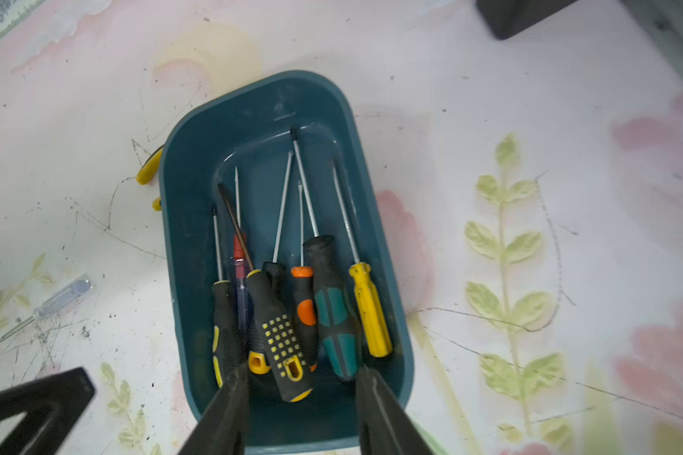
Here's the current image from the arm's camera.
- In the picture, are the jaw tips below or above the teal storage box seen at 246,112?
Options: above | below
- below
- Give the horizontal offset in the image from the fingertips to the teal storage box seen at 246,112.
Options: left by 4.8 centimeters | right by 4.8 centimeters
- left by 4.8 centimeters
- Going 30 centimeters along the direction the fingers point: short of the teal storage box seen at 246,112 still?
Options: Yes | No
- No
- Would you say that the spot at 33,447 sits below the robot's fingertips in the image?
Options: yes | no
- yes
